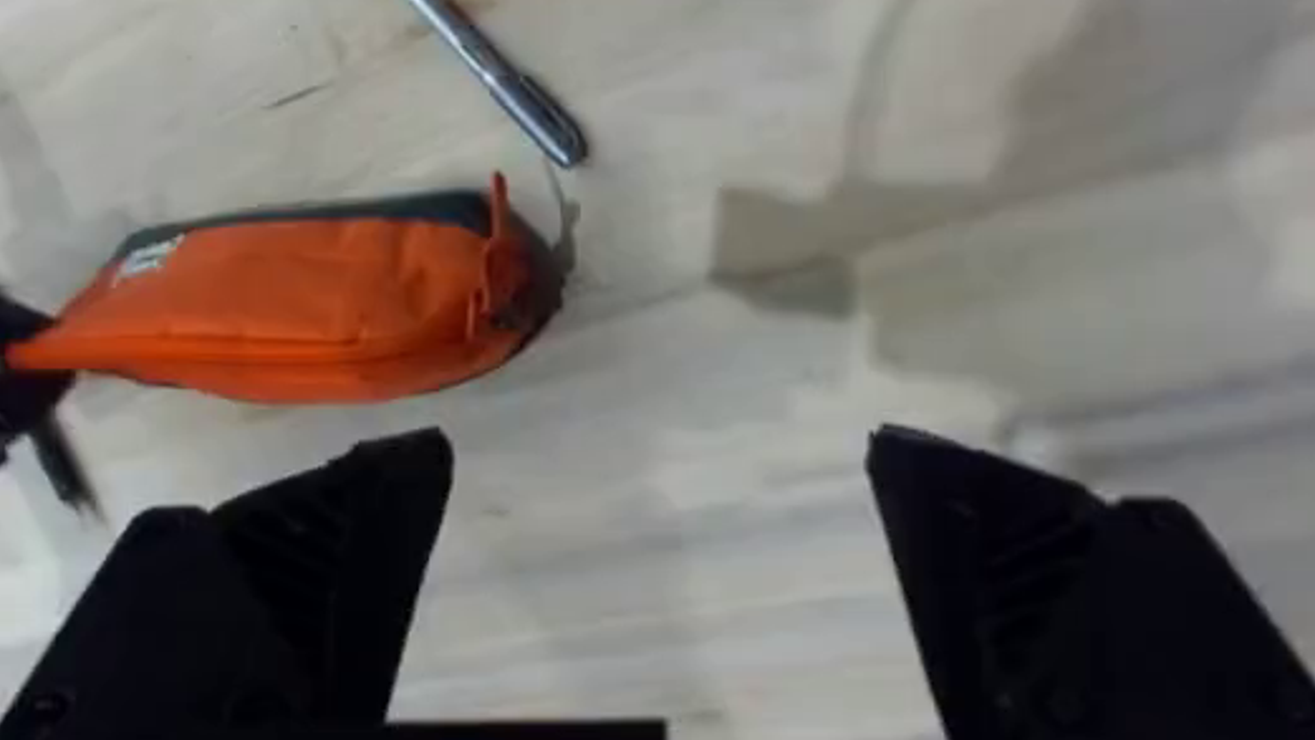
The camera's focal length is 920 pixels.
Q1. What depth would a depth sensor at the camera report for the bag @ [369, 301], in cm?
A1. 34.3

Q2. Check the length of the bag @ [369, 301]. Give it in cm.
A2. 22.6

